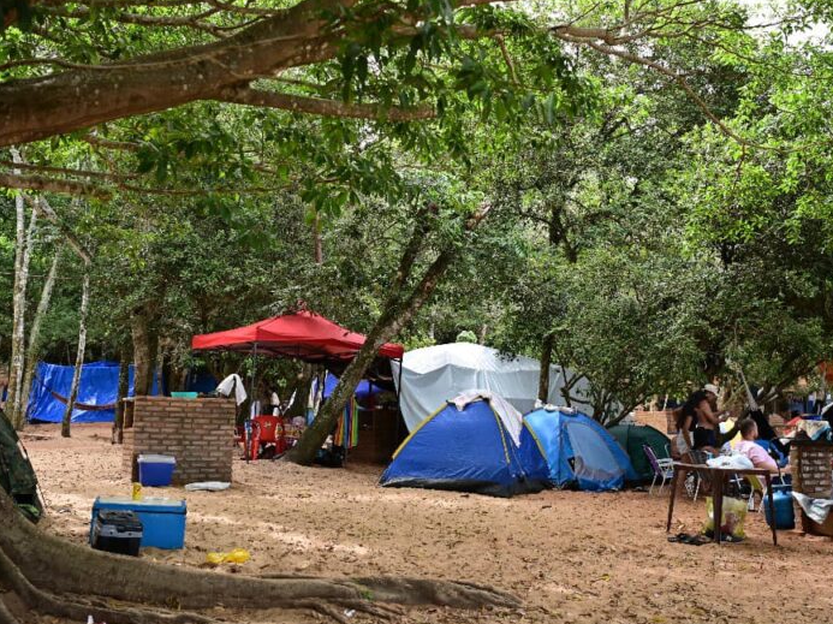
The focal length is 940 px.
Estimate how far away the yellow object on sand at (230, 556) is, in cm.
650.0
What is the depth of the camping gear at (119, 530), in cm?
606.2
